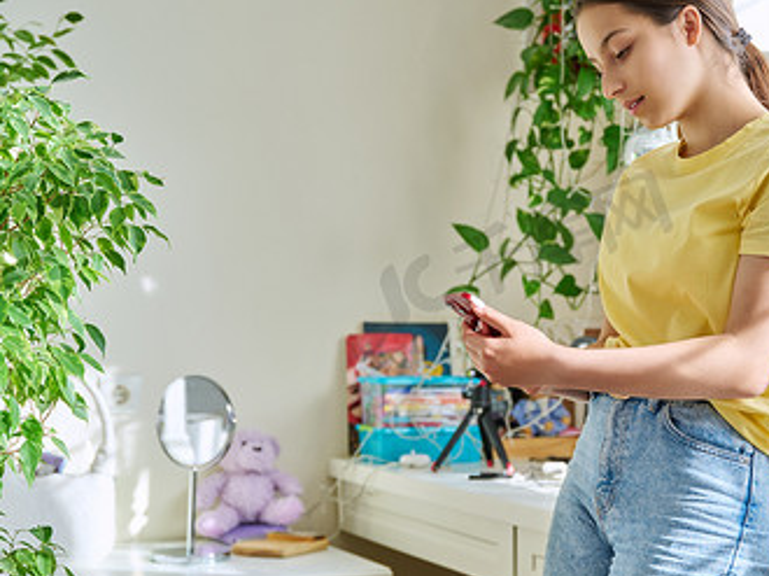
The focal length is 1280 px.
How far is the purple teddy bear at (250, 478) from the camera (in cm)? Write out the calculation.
Opposite edges: (196, 490), (301, 490)
Real size ≈ 20.7 cm
Size in pixels = 301 - 196 = 105 px
Distance = focal length × real size / size in pixels = 1280 × 20.7 / 105 = 252.3 cm
